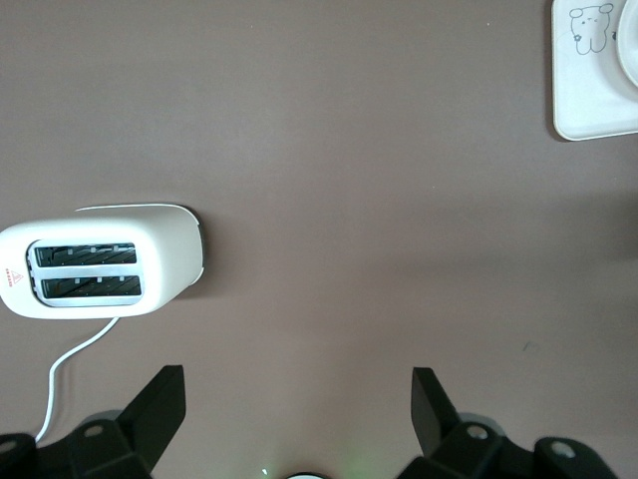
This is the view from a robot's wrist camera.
the spot at (187,242) camera depth:
57 centimetres
the spot at (423,109) camera depth:
58 centimetres
the spot at (369,62) camera depth:
57 centimetres
the spot at (527,186) camera depth:
60 centimetres
the spot at (441,314) camera depth:
64 centimetres
